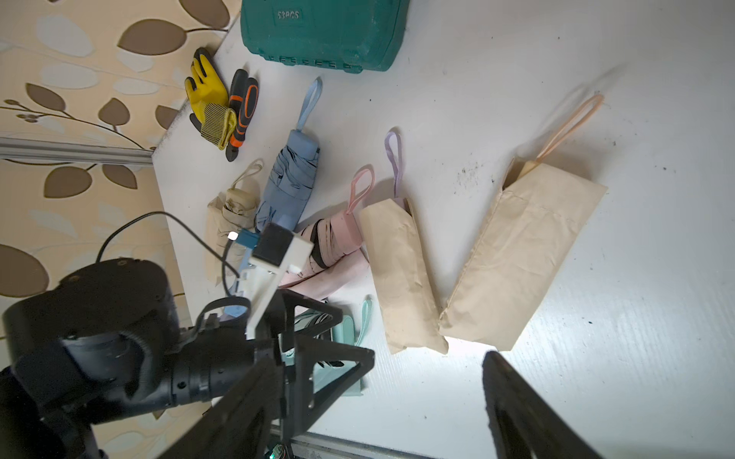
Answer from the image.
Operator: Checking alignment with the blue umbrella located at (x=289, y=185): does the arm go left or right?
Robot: Left.
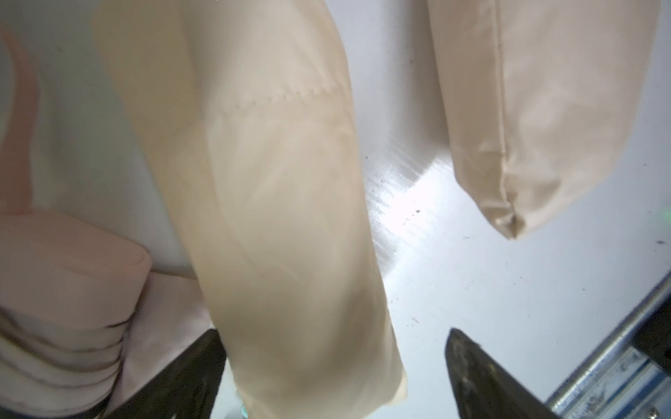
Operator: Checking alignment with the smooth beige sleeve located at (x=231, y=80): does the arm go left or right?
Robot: Left.
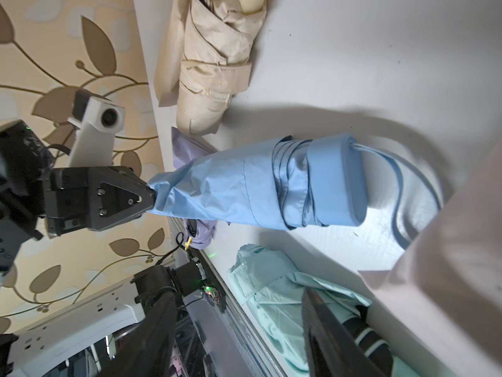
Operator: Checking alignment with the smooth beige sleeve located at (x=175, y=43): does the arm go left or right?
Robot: Left.
